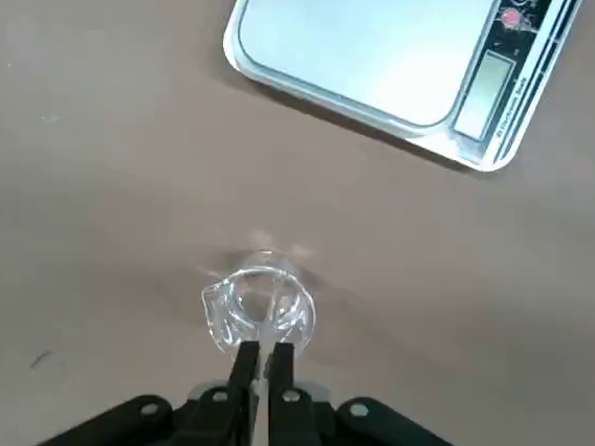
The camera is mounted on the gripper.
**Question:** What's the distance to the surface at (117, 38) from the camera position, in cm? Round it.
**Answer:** 27 cm

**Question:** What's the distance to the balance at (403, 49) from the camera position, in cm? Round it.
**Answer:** 25 cm

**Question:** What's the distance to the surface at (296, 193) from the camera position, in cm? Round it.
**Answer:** 29 cm

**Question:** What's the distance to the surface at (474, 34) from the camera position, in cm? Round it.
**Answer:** 25 cm

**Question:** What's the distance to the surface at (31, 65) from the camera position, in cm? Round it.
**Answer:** 27 cm

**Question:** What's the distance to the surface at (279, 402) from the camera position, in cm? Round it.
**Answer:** 11 cm

